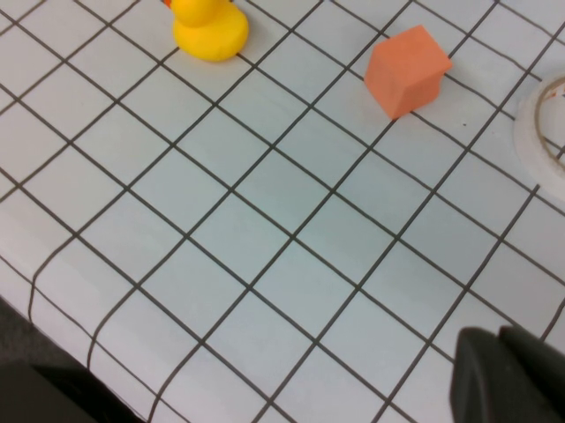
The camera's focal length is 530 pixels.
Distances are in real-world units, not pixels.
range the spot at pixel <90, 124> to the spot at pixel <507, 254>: 267 millimeters.
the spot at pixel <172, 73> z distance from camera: 356 millimeters.
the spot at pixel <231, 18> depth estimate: 354 millimeters.
